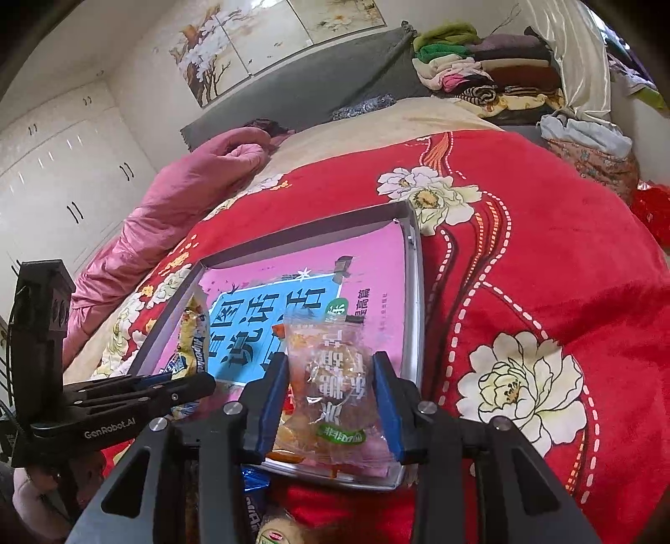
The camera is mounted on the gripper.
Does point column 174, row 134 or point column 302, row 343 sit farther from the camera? point column 174, row 134
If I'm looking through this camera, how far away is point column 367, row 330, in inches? 6.9 inches
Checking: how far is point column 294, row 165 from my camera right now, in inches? 28.7 inches
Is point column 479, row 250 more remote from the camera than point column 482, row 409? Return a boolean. true
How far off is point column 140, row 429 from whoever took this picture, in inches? 3.6 inches
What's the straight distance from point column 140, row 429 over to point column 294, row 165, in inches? 31.2 inches
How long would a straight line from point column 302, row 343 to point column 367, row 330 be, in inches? 3.0 inches
